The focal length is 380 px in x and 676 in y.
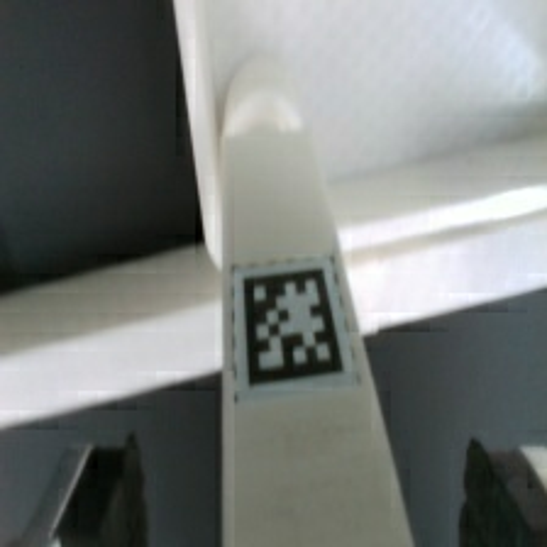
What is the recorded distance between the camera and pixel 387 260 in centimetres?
16.3

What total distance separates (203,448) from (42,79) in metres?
0.134

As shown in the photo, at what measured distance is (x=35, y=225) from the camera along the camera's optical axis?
7.01 inches

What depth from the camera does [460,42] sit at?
0.164 metres

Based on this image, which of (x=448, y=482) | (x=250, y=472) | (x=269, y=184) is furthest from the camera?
(x=448, y=482)

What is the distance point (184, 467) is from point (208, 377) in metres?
0.042

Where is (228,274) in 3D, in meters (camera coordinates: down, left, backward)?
(0.001, 0.012, -0.096)

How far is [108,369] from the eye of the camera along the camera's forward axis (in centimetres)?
16.7

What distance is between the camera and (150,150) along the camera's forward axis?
171 millimetres

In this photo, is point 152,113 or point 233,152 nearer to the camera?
point 233,152

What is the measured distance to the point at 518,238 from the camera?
0.532 ft

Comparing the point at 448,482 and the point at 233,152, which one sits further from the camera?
the point at 448,482

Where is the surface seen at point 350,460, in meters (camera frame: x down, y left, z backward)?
(0.020, -0.013, -0.071)

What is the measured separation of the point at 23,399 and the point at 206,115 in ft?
0.349

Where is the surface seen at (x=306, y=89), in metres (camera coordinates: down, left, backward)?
(-0.044, -0.013, -0.166)

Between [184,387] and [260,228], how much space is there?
0.404 ft

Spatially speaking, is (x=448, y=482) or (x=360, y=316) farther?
(x=448, y=482)

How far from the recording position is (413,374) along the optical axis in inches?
8.64

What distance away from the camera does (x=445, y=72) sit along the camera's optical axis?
0.167m

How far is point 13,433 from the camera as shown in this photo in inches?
8.44

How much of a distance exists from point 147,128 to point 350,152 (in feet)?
0.296

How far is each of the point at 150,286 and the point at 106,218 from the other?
3.0 centimetres

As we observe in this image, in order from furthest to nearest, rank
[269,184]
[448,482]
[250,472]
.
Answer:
[448,482]
[269,184]
[250,472]
